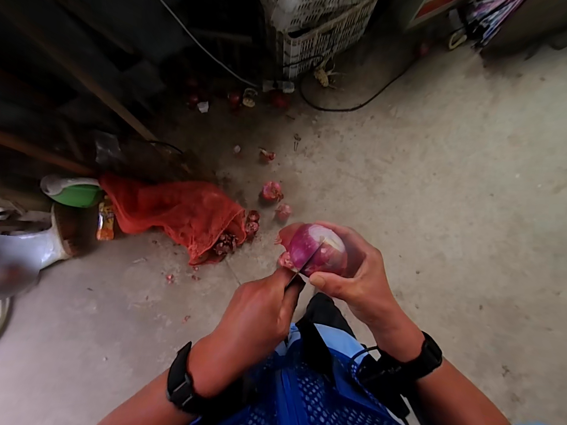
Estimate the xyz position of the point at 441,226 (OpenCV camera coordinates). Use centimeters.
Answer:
(88.6, 8.1, 137.4)

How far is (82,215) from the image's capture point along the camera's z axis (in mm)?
1293

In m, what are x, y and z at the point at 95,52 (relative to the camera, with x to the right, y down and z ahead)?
(-0.793, -0.674, 1.033)

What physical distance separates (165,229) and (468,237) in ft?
5.377

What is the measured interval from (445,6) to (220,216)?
1.665 metres

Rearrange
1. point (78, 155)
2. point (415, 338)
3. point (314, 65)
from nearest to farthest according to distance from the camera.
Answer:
point (415, 338), point (78, 155), point (314, 65)

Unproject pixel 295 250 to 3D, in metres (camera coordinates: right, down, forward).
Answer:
(0.014, 0.044, 0.288)

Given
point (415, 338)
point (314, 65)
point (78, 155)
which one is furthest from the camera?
point (314, 65)

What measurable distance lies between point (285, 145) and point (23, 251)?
140.3cm

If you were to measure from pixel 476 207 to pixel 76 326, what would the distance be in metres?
2.189

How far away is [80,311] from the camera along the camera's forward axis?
1232 mm

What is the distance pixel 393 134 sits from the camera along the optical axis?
1352 mm

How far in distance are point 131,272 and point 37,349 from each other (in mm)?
565

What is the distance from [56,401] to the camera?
1.200 m

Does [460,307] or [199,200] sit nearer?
[199,200]

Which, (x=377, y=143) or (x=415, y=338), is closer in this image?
(x=415, y=338)

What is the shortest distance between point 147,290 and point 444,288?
1.587m

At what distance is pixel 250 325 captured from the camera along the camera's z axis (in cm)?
26.8

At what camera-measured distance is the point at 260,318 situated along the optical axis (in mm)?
268

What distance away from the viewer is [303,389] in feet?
0.871

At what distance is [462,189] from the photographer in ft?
4.462

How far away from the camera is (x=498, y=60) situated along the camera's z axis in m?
1.378

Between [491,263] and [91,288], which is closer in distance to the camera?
[91,288]
